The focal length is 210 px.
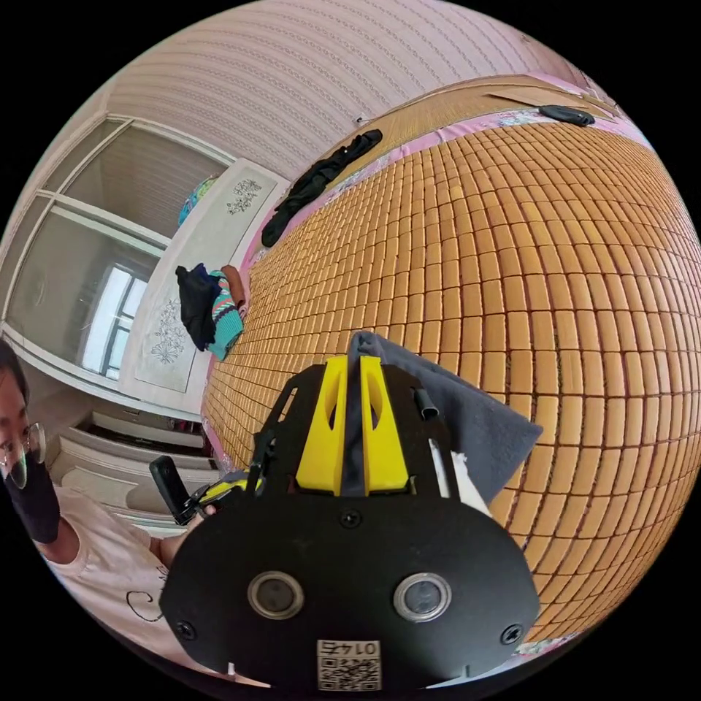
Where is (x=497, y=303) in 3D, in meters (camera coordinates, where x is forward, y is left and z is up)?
(0.164, -0.146, 0.052)

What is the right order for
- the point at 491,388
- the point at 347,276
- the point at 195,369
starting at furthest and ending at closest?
the point at 195,369 > the point at 347,276 > the point at 491,388

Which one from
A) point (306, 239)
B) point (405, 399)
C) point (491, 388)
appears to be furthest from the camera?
point (306, 239)

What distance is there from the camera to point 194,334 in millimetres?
720

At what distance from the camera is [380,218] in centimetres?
32.6

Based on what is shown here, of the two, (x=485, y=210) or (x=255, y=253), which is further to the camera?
(x=255, y=253)

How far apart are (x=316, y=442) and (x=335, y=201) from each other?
66.3 centimetres

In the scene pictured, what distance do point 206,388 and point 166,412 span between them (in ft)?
1.198

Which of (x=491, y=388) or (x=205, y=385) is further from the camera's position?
(x=205, y=385)

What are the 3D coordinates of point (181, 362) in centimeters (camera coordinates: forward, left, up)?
(93.0, 92.9, -2.9)

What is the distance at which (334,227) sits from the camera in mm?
453

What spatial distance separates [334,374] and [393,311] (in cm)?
17.7

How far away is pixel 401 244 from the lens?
277 millimetres

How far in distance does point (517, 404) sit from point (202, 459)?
10.849 ft

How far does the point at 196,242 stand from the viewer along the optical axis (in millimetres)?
951

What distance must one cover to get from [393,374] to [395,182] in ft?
1.484

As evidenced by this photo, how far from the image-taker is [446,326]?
0.650 ft

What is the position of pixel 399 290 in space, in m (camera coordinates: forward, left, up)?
(0.255, -0.068, 0.086)

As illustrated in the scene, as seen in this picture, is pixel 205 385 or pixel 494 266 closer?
pixel 494 266

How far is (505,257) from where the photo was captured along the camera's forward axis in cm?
16.4

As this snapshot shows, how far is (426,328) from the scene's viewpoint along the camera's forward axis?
214 mm

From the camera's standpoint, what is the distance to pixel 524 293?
146mm

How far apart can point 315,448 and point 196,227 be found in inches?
60.70
